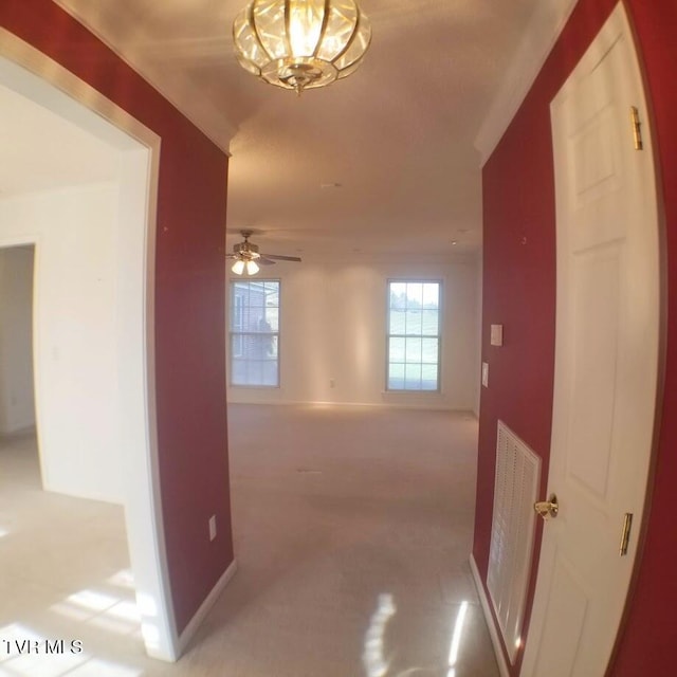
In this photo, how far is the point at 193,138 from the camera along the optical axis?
1.74 m

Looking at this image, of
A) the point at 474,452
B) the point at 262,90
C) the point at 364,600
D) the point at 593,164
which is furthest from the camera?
the point at 474,452

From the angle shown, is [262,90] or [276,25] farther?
[262,90]

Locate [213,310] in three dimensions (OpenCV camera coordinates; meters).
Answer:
(-0.66, -0.15, 1.96)

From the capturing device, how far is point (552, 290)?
1220 millimetres

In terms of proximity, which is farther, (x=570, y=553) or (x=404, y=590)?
(x=404, y=590)

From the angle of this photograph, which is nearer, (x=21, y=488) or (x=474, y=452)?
(x=21, y=488)

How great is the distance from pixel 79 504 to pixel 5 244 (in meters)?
2.29

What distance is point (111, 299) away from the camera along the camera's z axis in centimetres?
294

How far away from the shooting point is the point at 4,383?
459 cm

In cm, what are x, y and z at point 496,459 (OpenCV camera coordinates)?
(77, 59, 180)

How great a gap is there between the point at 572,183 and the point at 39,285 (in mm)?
3759

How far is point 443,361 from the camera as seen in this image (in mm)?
6336

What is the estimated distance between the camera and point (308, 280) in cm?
646

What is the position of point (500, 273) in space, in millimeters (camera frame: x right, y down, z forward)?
(790, -316, 1810)

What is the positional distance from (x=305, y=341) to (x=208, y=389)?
459 centimetres

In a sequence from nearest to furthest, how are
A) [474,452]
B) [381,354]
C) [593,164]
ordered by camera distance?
[593,164], [474,452], [381,354]

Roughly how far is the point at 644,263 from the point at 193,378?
1.70 m

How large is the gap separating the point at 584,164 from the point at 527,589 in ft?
4.60

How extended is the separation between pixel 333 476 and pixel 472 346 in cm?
374

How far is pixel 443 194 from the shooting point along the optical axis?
3059 mm

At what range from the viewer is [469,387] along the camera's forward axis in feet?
20.7

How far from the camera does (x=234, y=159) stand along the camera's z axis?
2.40 m
